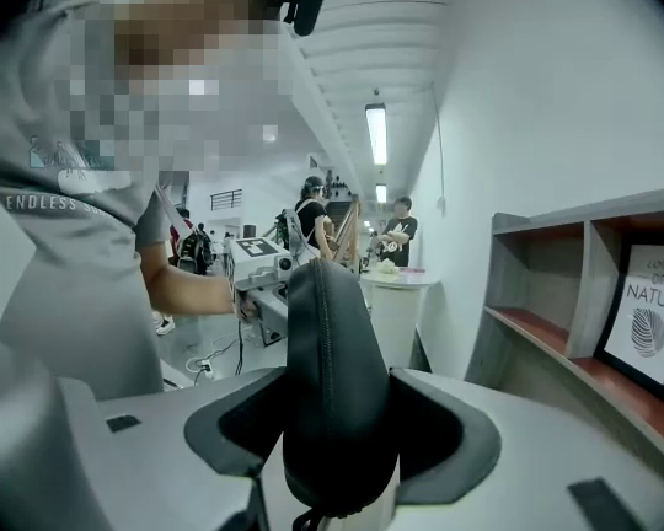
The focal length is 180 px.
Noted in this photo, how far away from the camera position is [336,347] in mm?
90

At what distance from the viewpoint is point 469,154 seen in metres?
0.808

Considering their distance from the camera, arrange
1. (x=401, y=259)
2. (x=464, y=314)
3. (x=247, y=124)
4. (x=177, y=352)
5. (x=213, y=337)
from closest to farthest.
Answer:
(x=464, y=314)
(x=177, y=352)
(x=213, y=337)
(x=401, y=259)
(x=247, y=124)

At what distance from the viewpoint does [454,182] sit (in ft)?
3.539

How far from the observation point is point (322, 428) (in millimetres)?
70

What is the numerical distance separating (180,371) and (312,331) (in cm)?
169.6

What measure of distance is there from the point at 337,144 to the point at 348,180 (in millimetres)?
1322

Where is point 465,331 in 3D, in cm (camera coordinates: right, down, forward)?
(68.1, 32.8, 78.9)

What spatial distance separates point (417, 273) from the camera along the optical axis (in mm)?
1446

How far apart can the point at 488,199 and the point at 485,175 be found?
5.02 inches

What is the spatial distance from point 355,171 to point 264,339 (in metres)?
3.938

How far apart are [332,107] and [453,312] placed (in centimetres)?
245.4

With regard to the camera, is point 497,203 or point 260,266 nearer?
point 260,266

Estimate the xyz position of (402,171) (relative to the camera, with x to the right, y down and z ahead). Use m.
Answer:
(1.372, -1.865, 3.339)

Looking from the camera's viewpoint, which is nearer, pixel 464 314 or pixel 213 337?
pixel 464 314

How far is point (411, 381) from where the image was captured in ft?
0.264

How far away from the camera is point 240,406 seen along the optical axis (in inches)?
2.34

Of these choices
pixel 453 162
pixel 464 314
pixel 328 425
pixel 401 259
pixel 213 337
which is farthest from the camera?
pixel 401 259

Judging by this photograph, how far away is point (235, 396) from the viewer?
0.064 m

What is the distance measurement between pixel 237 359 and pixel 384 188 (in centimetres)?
382.3

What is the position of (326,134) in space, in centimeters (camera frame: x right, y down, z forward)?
(-7.9, -170.1, 216.5)

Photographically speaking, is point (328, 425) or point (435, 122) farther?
point (435, 122)

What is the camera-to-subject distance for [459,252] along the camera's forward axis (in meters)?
0.991
